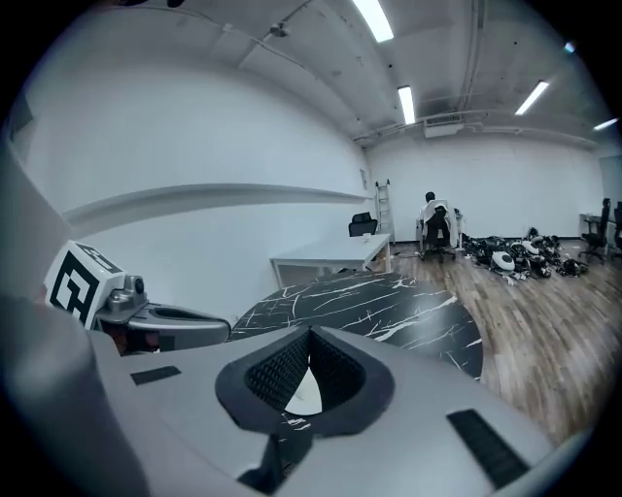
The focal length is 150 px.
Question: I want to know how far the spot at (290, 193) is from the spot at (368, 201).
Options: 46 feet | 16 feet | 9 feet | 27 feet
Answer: 9 feet

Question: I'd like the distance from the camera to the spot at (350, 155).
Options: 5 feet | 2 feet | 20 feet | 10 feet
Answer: 10 feet

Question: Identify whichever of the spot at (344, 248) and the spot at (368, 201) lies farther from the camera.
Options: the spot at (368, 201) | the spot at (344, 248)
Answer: the spot at (368, 201)

